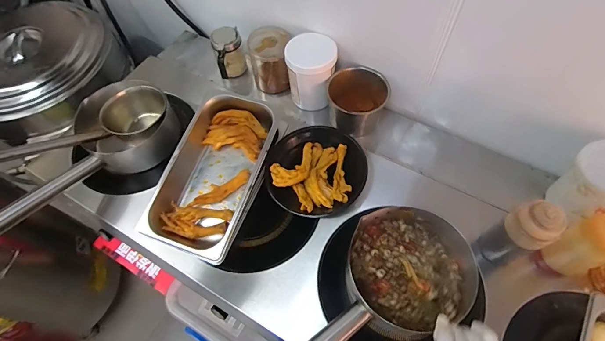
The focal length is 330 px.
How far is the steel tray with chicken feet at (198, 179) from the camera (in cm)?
66.2
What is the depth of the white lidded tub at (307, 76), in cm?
76.4
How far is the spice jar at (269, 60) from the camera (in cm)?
81.8
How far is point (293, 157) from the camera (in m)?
0.63
